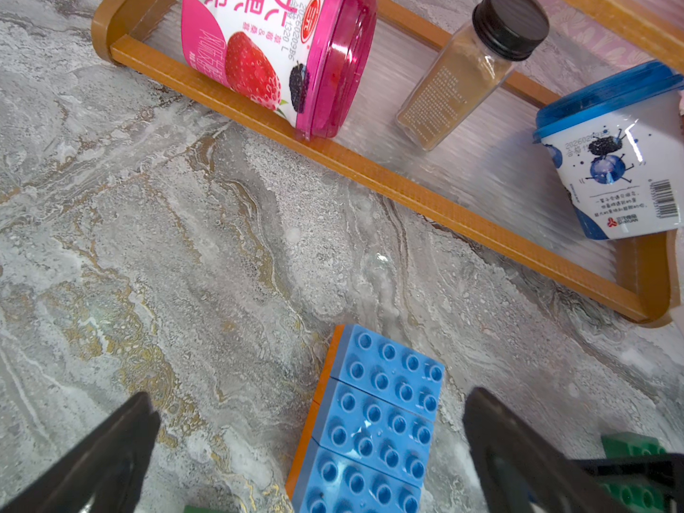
Guess the length of the blue block at x=376, y=365. Report lengths in cm. A rough figure will do. Answer: 7cm.
If you measured straight from the blue slab at x=338, y=486 to the blue block at x=376, y=365 with a ruler, what would you get? Report lengths in cm. A rough figure will do. Answer: 6cm.
distance from camera to the blue slab at x=338, y=486? Report lengths in cm. A rough figure will do. Answer: 17cm.
